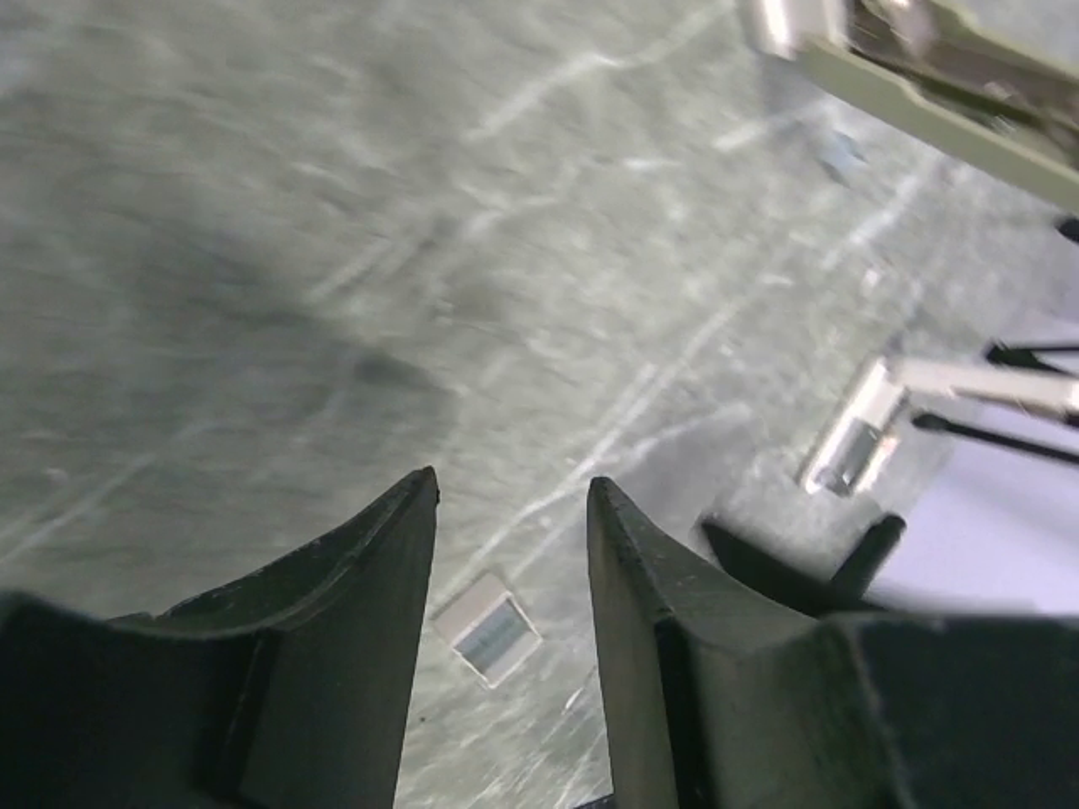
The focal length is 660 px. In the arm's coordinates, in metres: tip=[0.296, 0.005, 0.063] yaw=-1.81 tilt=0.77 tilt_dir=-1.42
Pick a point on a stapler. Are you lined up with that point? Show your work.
Stapler: at (944, 76)
Going straight down, the gripper lands at: (387, 387)
Gap right in the image ≈ 0.152 m
Gap up in the image ≈ 0.071 m
Image right, in the arm's axes = (cos(yaw), sin(yaw)) = (cos(-1.81), sin(-1.81)) = (-0.237, -0.972)
Image up, in the arm's axes = (-sin(yaw), cos(yaw)) = (0.972, -0.237)
Move = gap right × image right + gap up × image up = 0.152 × (-0.237, -0.972) + 0.071 × (0.972, -0.237) = (0.033, -0.165) m
Target = tip + move = (0.296, 0.005) + (0.033, -0.165) = (0.329, -0.160) m
Distance to move = √(0.033² + (-0.165)²) = 0.168 m
Lined up (within 0.02 m)? 0.168 ≥ 0.02, so no
